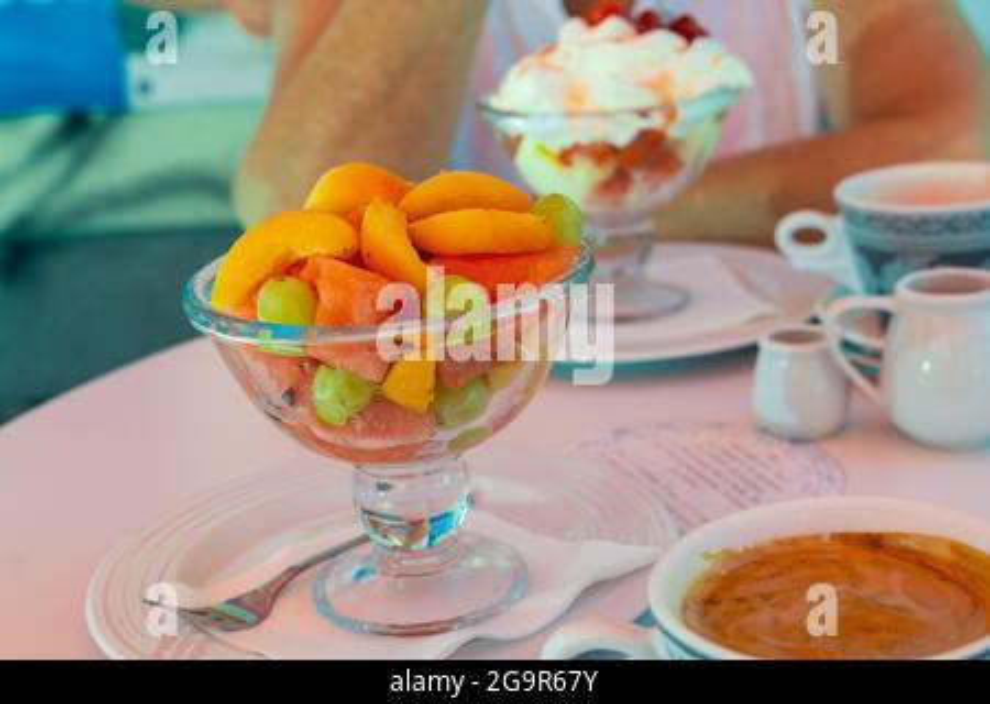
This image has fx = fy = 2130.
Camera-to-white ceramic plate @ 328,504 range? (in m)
0.748
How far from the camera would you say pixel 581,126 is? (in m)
0.900
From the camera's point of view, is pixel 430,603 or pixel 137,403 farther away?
pixel 137,403
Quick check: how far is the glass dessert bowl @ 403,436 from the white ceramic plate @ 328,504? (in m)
0.121
